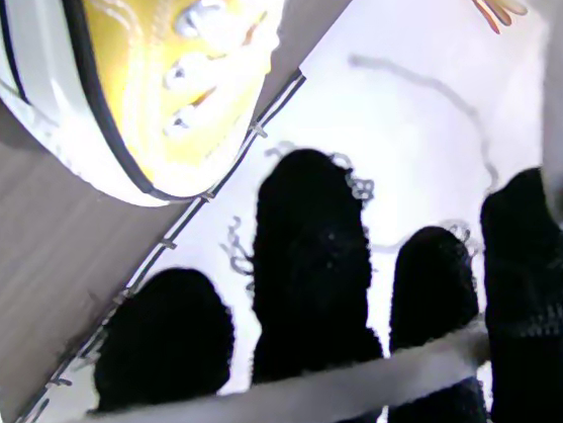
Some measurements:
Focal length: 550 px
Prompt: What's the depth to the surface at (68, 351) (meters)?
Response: 0.422

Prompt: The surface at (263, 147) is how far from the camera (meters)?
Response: 0.475

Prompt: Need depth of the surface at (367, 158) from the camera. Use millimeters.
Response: 466

